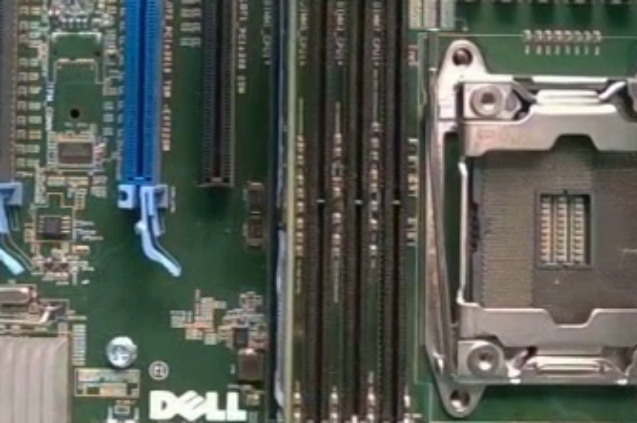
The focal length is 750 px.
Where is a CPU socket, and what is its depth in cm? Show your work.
Location: (561, 248)
Edges: (563, 383), (566, 78)
Span in the image = sqrt((566 - 563)^2 + (383 - 78)^2) = 305 px
Physical span ≈ 8.3 cm
Depth = focal length * physical span / span in the image = 750 * 8.3 / 305 = 20.4 cm
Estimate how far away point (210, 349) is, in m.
0.208
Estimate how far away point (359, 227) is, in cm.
20.7
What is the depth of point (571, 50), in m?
0.210
